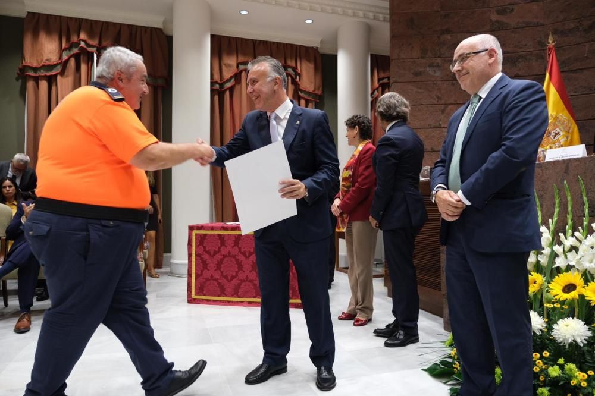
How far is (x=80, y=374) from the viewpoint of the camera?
2.12m

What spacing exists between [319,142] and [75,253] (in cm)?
103

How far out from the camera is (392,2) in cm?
504

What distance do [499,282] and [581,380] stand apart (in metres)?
0.54

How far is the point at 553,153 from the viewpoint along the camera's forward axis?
2.17m

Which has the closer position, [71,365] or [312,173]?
[71,365]

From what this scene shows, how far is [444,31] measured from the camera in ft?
16.2

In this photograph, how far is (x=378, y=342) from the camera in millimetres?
2578

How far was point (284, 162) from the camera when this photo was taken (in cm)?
171

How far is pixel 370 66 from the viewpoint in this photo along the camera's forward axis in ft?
22.1

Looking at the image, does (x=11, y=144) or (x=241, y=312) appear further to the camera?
(x=11, y=144)

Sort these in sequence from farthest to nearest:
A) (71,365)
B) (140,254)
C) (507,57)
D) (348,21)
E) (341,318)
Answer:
(348,21)
(507,57)
(140,254)
(341,318)
(71,365)

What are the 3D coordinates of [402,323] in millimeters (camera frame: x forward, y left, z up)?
(2535, -610, -728)

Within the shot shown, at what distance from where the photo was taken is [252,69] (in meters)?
1.90

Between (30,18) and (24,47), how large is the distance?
1.14 ft

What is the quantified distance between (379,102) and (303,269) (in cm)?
128

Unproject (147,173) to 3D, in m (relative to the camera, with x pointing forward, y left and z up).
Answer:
(5.28, 1.82, 0.30)

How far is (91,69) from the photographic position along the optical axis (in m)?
5.46

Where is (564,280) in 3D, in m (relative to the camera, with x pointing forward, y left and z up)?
(1.66, -1.01, -0.31)

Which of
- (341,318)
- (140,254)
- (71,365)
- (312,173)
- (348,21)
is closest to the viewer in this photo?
(71,365)

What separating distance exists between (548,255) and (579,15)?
387cm

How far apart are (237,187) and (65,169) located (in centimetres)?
61
